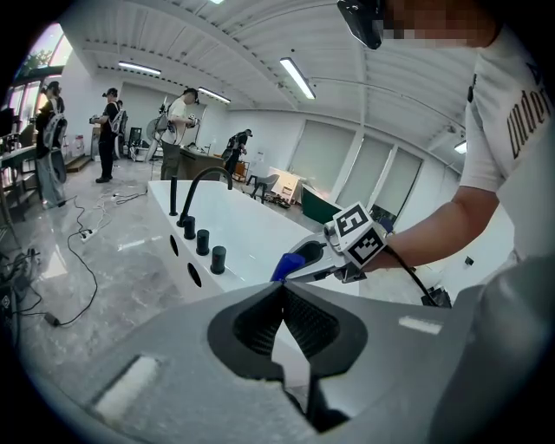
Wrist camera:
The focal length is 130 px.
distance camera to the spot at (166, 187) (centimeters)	76.1
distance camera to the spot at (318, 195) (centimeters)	332.5
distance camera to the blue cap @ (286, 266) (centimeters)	25.0
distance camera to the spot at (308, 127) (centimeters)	347.9
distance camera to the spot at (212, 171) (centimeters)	49.6
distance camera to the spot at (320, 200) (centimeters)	300.3
